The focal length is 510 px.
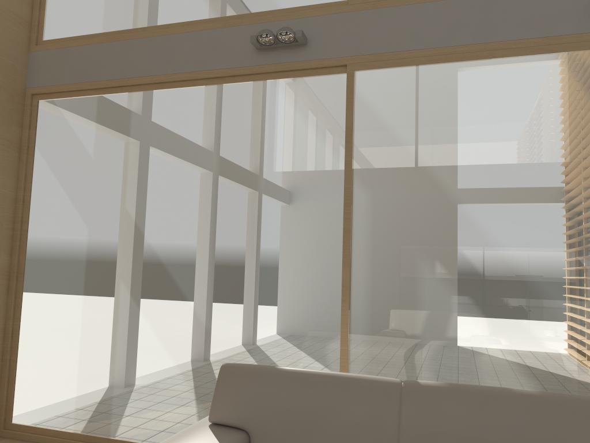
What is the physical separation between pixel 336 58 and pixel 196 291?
181 centimetres

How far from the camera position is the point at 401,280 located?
10.0 feet

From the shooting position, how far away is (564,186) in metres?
2.85

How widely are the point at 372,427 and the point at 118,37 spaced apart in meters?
3.30

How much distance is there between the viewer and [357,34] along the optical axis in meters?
3.31

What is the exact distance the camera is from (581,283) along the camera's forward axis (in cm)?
277

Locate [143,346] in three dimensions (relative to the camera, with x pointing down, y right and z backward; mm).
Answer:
(873, -1058, -3576)

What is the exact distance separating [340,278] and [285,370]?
3.02 ft

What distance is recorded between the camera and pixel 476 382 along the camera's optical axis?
2.88m

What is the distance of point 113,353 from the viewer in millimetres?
3644

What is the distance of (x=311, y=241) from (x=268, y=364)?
32.8 inches

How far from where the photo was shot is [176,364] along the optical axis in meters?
3.49

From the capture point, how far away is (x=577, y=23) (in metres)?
2.91

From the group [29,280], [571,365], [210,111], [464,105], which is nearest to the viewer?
[571,365]

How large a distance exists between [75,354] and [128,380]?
492 mm

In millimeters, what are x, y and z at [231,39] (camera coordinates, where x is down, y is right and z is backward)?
(-1275, -442, -3582)

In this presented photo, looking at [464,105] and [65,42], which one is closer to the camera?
[464,105]

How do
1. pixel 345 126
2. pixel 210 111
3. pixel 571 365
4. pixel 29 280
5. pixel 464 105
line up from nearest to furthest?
pixel 571 365 → pixel 464 105 → pixel 345 126 → pixel 210 111 → pixel 29 280

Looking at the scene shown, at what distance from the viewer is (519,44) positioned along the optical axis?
9.83 feet

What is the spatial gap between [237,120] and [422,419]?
7.44 feet

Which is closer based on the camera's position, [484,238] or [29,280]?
[484,238]

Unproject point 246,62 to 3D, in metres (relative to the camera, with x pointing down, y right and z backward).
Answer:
(-1.10, -0.34, -3.53)
